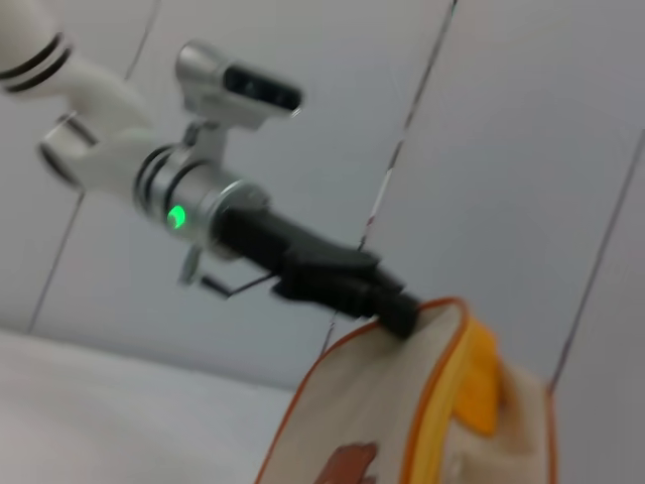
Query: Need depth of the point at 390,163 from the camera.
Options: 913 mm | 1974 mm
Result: 913 mm
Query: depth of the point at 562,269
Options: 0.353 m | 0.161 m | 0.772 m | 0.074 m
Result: 0.772 m
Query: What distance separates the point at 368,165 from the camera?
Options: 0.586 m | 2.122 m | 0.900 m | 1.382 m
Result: 0.900 m
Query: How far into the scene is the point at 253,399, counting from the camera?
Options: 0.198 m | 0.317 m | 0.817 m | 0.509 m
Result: 0.817 m
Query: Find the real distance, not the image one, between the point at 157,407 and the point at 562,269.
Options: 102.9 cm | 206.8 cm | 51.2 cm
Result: 51.2 cm
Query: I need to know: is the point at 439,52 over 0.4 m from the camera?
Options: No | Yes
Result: Yes
